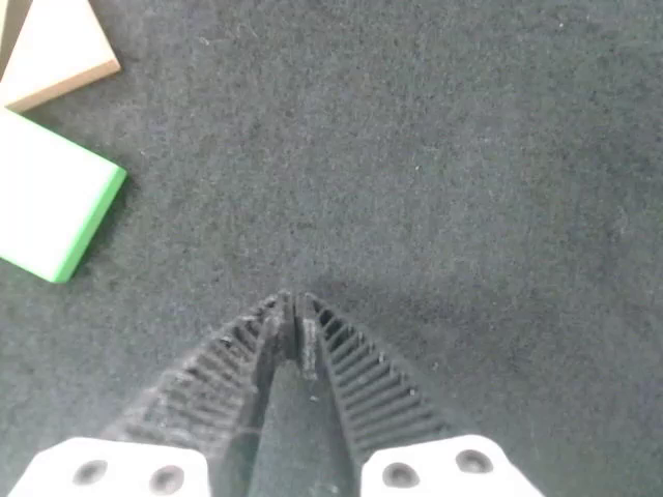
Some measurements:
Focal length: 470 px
the point at (570, 126) distance from viewpoint: 15.5cm
the point at (450, 54) z distance from camera: 15.4cm
extra depth of the point at (269, 80) over the point at (63, 237): 2.1cm
the point at (269, 80) / the point at (570, 126) distance: 9.9cm
the point at (37, 267) distance from lens: 12.7cm
measured distance the point at (77, 404) to the point at (37, 267): 4.3cm
straight-line distance the point at (450, 54) to the point at (26, 22): 13.0cm
the point at (26, 22) distance to camera: 13.9cm
